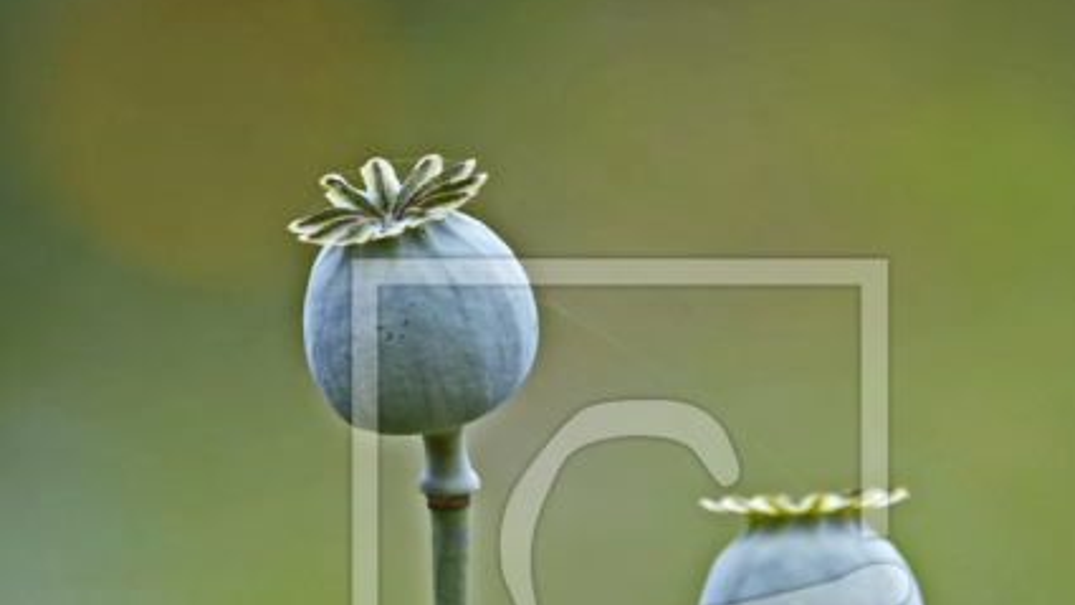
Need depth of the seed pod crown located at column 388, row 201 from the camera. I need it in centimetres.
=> 39.8 cm
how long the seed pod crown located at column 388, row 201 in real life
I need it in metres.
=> 0.029 m
